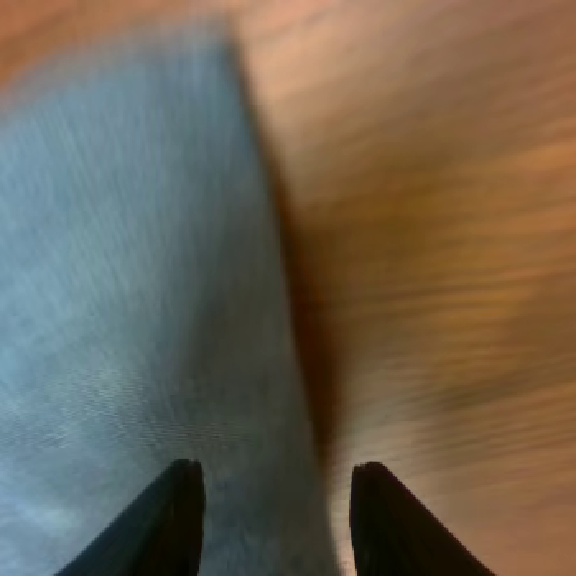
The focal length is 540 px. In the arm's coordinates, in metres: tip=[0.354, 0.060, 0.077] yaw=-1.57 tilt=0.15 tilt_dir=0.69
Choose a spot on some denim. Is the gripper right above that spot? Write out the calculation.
Denim: pixel (22, 326)
Spot straight below the gripper: (300, 318)
Error right in the image ≈ -0.097 m
Error up in the image ≈ -0.006 m
Image right, in the arm's axes = (cos(yaw), sin(yaw)) = (cos(-1.57), sin(-1.57)) = (0.001, -1.000)
Image up, in the arm's axes = (-sin(yaw), cos(yaw)) = (1.000, 0.001)
Move = error right × image right + error up × image up = -0.097 × (0.001, -1.000) + (-0.006) × (1.000, 0.001) = (-0.006, 0.097) m
Goal = tip + move = (0.354, 0.060) + (-0.006, 0.097) = (0.348, 0.157) m
Distance to move = √((-0.006)² + 0.097²) = 0.097 m
Lined up (within 0.02 m)? 0.097 ≥ 0.02, so no
